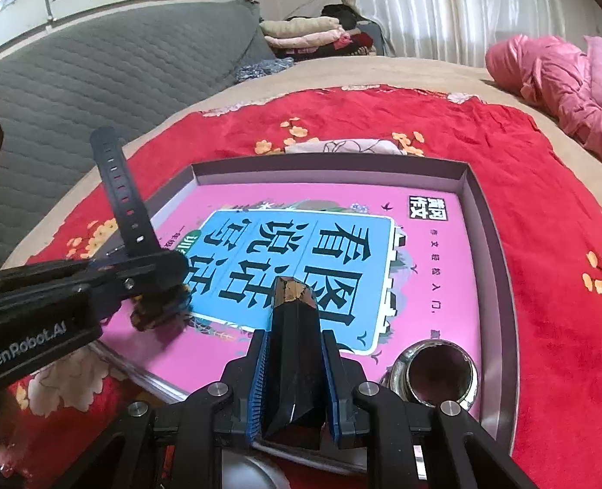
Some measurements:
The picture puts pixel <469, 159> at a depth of 25.6 centimetres.
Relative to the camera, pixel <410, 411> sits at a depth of 6.6 centimetres.
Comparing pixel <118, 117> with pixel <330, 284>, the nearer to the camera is pixel <330, 284>.
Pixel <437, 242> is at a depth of 17.1 centimetres.
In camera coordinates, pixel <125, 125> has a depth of 67.9 centimetres.
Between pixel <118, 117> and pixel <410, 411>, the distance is 97.6 centimetres.
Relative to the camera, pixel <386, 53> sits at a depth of 195.7 centimetres.
